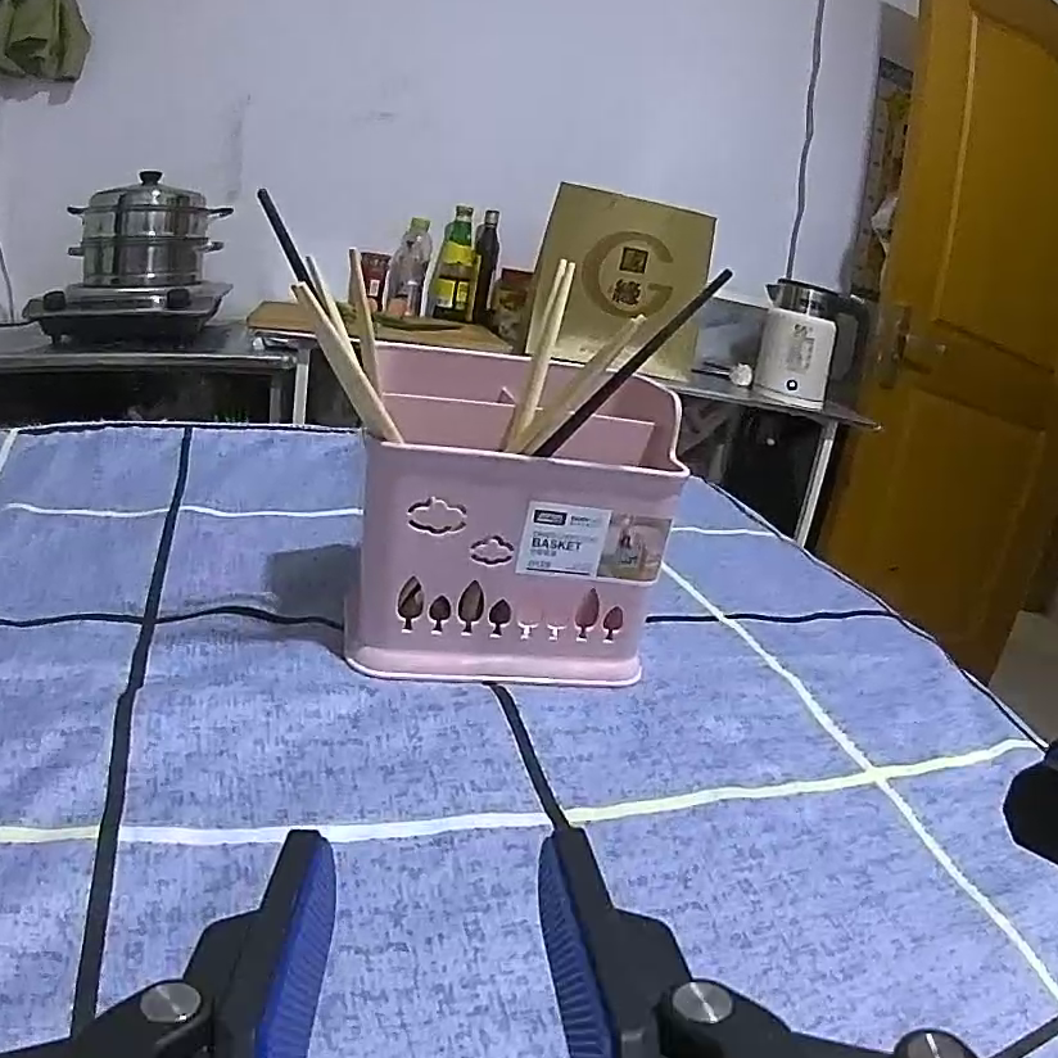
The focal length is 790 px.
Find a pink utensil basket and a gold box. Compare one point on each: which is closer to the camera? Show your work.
Pink utensil basket: at (498, 564), depth ~ 35.1 cm
Gold box: at (641, 256), depth ~ 118.3 cm
Comparison: 35.1 < 118.3
Answer: pink utensil basket
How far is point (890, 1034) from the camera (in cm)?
20.8
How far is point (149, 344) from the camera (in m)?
1.176
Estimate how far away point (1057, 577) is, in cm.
272.8
